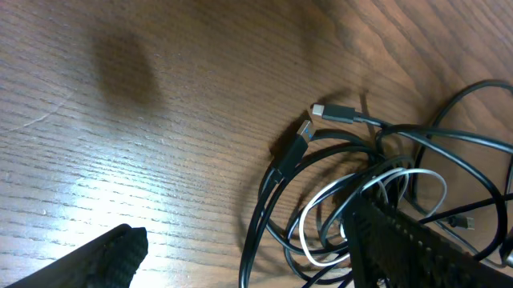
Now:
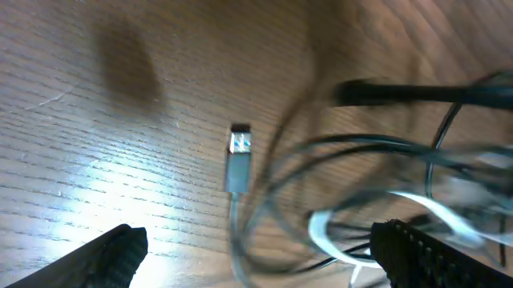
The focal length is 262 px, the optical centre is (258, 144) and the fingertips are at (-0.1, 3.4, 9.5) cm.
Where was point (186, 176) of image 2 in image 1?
[172, 191]
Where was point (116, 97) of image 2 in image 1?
[101, 115]
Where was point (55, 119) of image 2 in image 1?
[39, 139]
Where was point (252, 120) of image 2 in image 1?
[237, 134]
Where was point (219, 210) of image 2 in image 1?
[206, 223]
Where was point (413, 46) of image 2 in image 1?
[391, 58]
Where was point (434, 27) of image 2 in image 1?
[410, 40]
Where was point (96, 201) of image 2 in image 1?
[82, 218]
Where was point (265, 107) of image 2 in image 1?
[249, 122]
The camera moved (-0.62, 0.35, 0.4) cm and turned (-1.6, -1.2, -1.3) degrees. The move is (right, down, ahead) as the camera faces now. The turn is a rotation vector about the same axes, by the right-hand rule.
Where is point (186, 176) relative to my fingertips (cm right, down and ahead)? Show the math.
Match in image 1: (172, 191)
Lens distortion: small
With the camera's turn undone = (172, 191) rotated by (1.6, 1.2, 1.3) degrees = (177, 181)
Parallax in x = 177 - 186 = -9 px, too small to triangulate
Depth ~ 15.6 cm
Right of the camera = (x - centre x) * depth / focal length = (186 - 258) * 15.6 / 262 = -4.3 cm
Down from the camera = (y - centre y) * depth / focal length = (176 - 144) * 15.6 / 262 = 1.9 cm
Offset = (right, down, depth) - fingertips = (-4.3, 1.9, 15.6) - (-0.1, 3.4, 9.5) = (-4.2, -1.5, 6.1) cm
Would the fingertips close on that exact spot? no
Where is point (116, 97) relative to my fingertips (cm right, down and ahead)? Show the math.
Match in image 1: (101, 115)
Lens distortion: small
With the camera's turn undone = (101, 115) rotated by (1.6, 1.2, 1.3) degrees = (109, 105)
Parallax in y = 105 - 97 = 8 px, too small to triangulate
Depth ~ 12.8 cm
Right of the camera = (x - centre x) * depth / focal length = (116 - 258) * 12.8 / 262 = -6.9 cm
Down from the camera = (y - centre y) * depth / focal length = (97 - 144) * 12.8 / 262 = -2.3 cm
Offset = (right, down, depth) - fingertips = (-6.9, -2.3, 12.8) - (-0.1, 3.4, 9.5) = (-6.8, -5.7, 3.3) cm
Would the fingertips close on that exact spot? no
